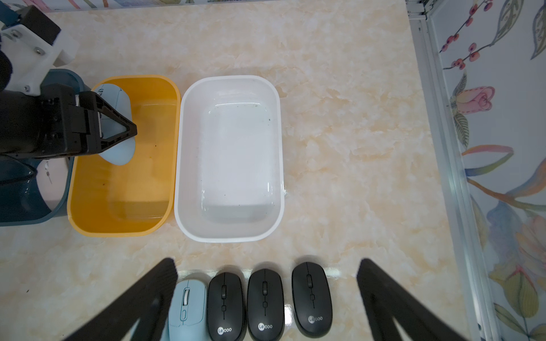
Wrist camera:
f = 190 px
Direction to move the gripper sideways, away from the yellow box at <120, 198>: right.
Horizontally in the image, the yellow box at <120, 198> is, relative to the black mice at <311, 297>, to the left.
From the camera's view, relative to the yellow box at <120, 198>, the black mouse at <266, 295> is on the right.
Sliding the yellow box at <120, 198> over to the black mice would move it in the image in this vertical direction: down.
